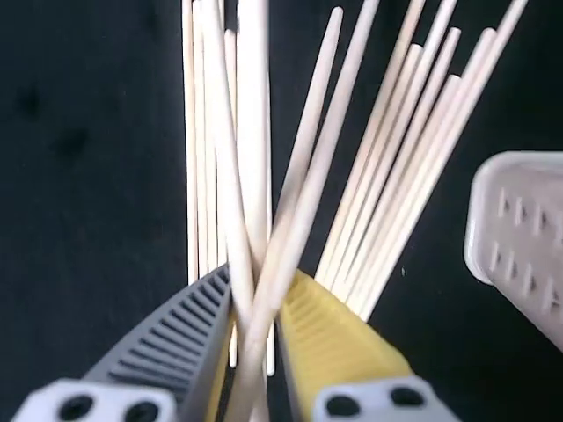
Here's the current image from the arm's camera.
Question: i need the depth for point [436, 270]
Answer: 22.5 cm

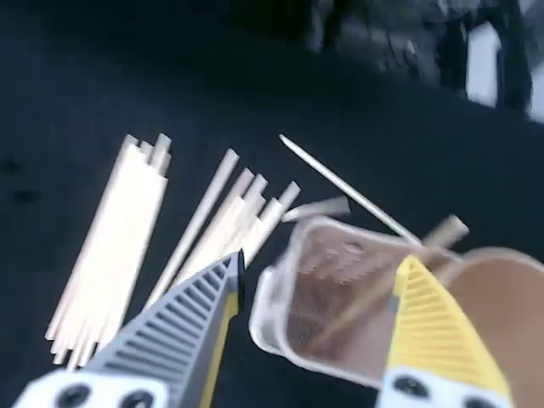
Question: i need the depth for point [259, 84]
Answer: 41.9 cm

